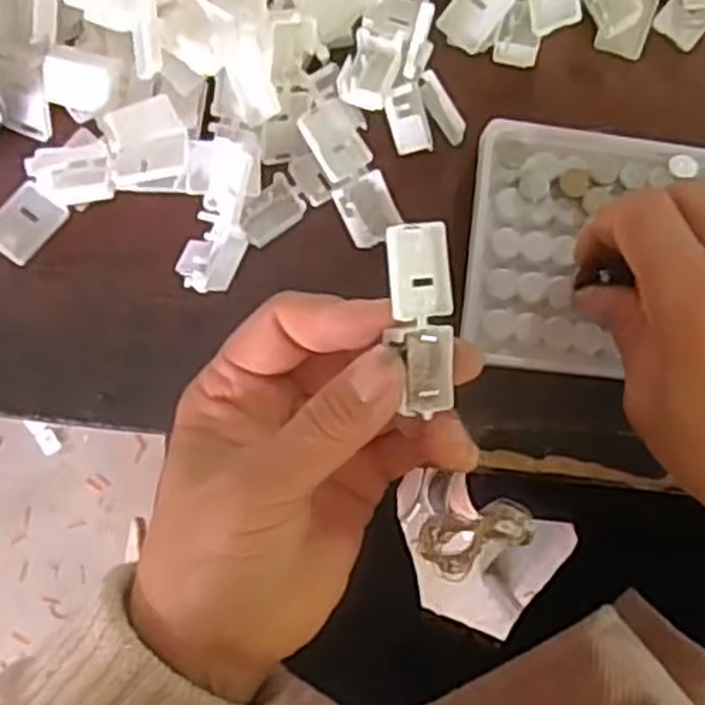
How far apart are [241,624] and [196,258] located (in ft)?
0.45

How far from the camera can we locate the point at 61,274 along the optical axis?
1.089 feet

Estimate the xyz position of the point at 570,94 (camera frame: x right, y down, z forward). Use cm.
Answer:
(9.1, -10.7, 35.2)

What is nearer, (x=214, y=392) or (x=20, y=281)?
(x=214, y=392)

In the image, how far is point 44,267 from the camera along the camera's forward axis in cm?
33.1

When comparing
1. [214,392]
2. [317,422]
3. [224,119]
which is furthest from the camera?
[224,119]

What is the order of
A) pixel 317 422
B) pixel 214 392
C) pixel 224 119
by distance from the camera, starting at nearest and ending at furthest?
1. pixel 317 422
2. pixel 214 392
3. pixel 224 119

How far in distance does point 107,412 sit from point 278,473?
0.11 meters

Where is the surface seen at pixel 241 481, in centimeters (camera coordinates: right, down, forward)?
(-3.1, 3.7, 24.7)

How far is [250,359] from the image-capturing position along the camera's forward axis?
0.902 ft

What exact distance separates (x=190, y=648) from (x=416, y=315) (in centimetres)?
12.2

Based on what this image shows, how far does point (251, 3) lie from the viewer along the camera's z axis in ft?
0.98

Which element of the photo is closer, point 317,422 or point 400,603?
point 317,422

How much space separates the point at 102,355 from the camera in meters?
0.33

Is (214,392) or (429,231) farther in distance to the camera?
(214,392)

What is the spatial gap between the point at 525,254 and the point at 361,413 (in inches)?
4.68

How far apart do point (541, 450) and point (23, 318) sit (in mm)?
204

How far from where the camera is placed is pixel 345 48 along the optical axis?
33.0 centimetres

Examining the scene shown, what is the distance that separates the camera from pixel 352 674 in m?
0.57

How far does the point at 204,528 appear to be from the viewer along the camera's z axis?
0.26 metres

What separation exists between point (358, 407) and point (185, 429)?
0.210 ft

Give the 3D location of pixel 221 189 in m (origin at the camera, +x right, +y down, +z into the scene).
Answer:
(-0.047, -0.059, 0.317)

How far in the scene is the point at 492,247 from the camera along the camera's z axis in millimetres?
328
